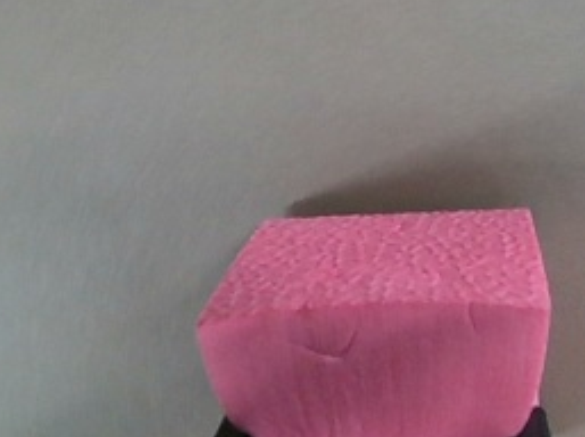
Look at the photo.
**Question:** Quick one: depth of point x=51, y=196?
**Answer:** approximately 21.7 cm

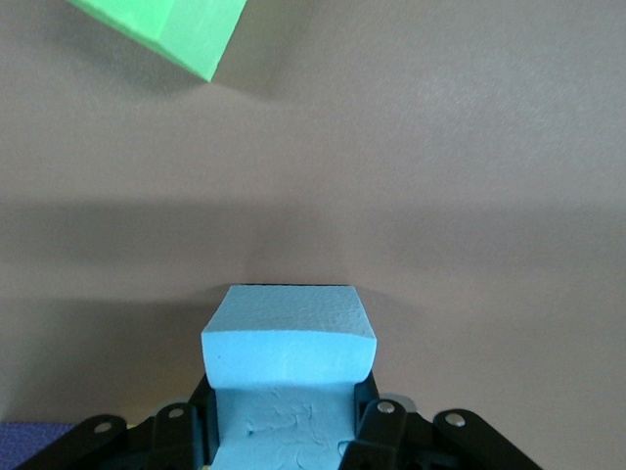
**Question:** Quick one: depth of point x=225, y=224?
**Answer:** approximately 18.2 cm

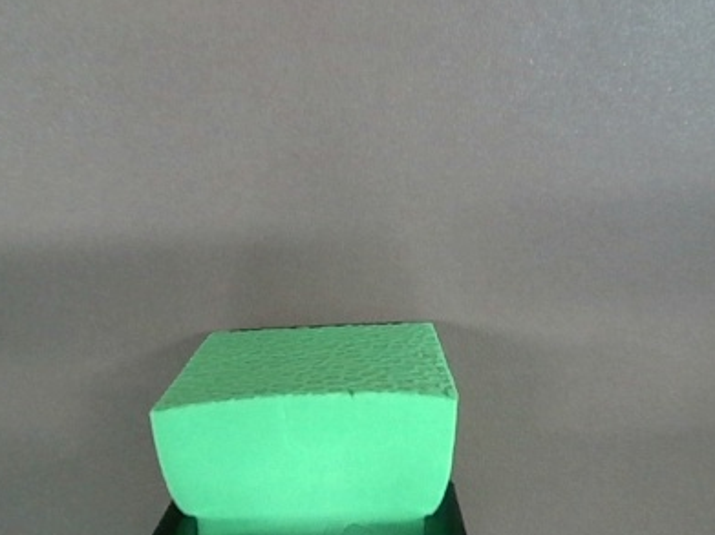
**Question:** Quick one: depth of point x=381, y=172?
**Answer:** approximately 19.0 cm

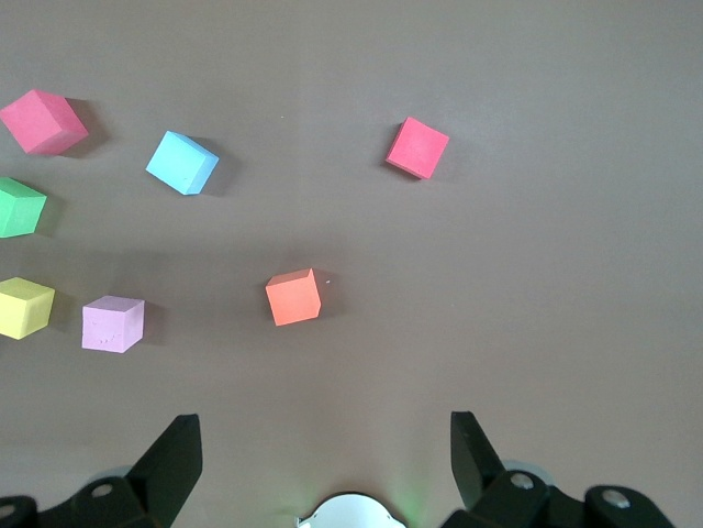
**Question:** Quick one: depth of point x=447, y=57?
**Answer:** approximately 58.6 cm

